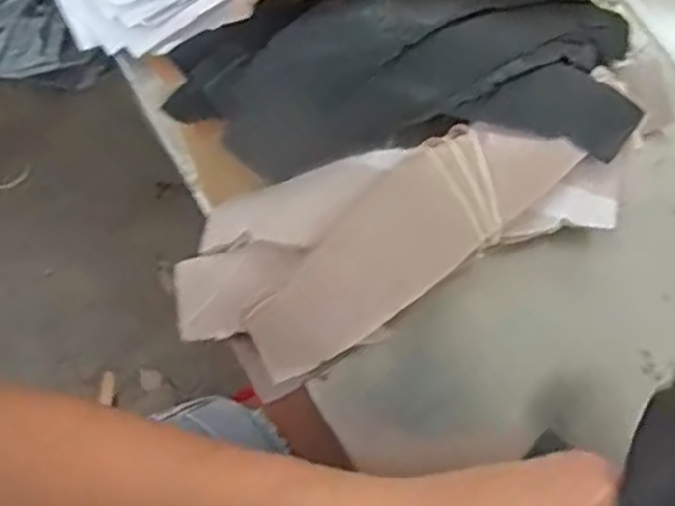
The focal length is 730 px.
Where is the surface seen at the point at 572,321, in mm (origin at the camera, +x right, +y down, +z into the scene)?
(107, 30, 330)

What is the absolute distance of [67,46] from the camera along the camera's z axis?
3.547 ft

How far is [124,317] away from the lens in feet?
3.696

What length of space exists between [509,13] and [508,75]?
0.031 meters

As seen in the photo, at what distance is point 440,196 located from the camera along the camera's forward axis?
311 millimetres

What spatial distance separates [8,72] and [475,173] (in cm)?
99.4

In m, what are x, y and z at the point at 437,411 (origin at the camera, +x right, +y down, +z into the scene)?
(0.046, 0.069, 0.337)

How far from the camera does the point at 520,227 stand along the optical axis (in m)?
0.313

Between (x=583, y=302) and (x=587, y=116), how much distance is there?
84 millimetres

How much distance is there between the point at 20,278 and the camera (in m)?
1.142

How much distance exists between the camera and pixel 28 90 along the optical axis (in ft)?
3.704

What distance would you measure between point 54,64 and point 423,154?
3.064 ft

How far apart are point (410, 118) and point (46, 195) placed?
37.68 inches

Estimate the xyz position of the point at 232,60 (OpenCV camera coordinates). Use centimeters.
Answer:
(-4.8, -8.9, 32.7)

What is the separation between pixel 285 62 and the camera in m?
0.306

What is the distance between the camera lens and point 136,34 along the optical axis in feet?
1.178

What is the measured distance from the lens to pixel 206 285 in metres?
0.325
